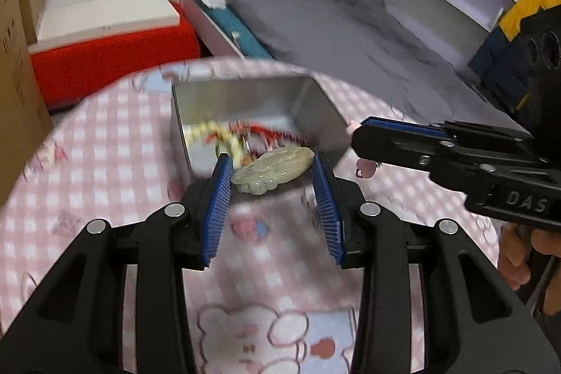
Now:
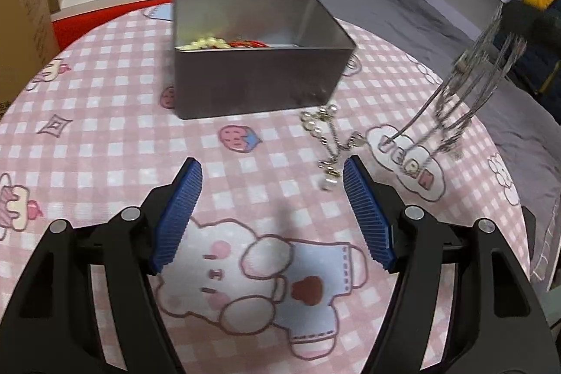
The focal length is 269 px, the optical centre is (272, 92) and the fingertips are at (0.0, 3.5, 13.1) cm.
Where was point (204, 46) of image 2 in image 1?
[205, 133]
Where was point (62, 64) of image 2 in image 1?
[57, 148]
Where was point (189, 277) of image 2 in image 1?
[227, 352]
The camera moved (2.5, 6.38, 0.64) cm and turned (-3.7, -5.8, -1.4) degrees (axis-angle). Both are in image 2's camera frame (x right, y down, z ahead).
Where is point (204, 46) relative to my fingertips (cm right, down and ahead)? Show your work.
Match in image 1: (205, 133)
Lens distortion: small
Without the rotation = (205, 133) rotated by (3.7, 5.8, 1.4) degrees = (233, 113)
Disparity in y = 113 − 46 = 67 px
Pixels from centre = 113 − 92 = 21 px
Depth = (focal length × move down − pixels from centre × move ahead) / disparity = (269 × 6.38 − 21 × 0.64) / 67 = (1716.22 − 13.44) / 67 = 1702.78 / 67 = 25.4 cm
Right of the camera ≈ -6.7 cm
Down from the camera ≈ -4.6 cm
Offset = (right, down, depth) − fingertips = (-6.7, -4.6, 25.4) − (0.0, 3.5, 13.1) = (-6.7, -8.1, 12.3) cm
Would the fingertips close on that exact spot? no
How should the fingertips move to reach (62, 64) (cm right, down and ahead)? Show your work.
Match in image 1: (57, 148)
Lens distortion: too large to triangulate
Depth ≈ 20.6 cm
Right of the camera ≈ -21.1 cm
Down from the camera ≈ -2.8 cm
Offset = (right, down, depth) − fingertips = (-21.1, -2.8, 20.6) − (0.0, 3.5, 13.1) = (-21.1, -6.3, 7.5) cm
Would the fingertips close on that exact spot? no
